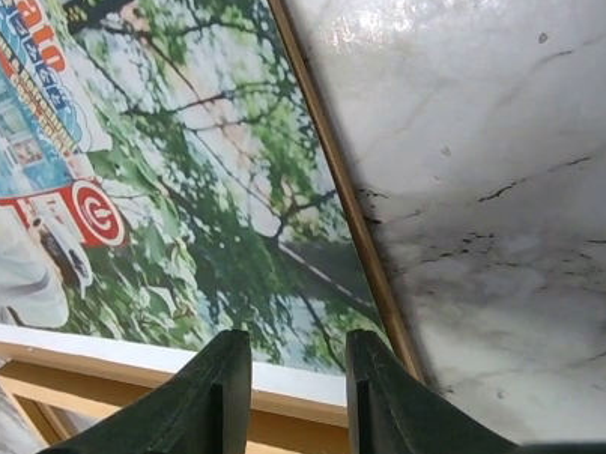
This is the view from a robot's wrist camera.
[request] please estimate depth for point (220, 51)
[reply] Around 15.4 centimetres.
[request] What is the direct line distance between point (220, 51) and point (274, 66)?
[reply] The distance is about 1.8 centimetres.
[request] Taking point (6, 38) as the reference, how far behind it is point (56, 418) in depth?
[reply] It's 18.9 centimetres deeper.
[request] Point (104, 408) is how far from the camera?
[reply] It's 29.4 centimetres away.
